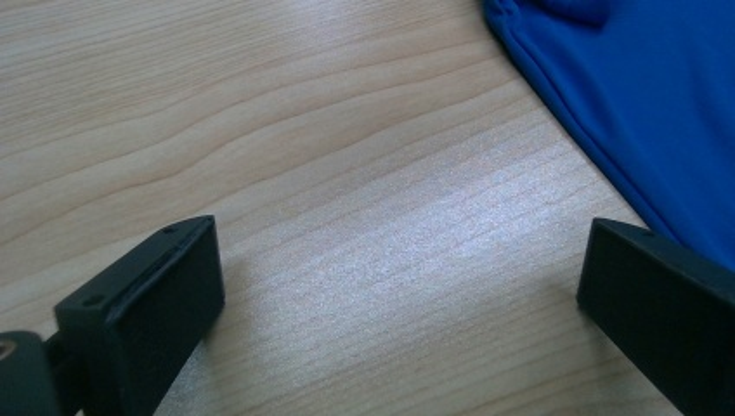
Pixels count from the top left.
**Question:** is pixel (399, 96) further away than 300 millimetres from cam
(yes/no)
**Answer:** No.

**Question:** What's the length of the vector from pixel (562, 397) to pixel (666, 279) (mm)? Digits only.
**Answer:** 39

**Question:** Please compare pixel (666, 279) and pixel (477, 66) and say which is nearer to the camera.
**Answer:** pixel (666, 279)

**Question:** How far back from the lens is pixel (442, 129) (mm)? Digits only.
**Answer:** 122

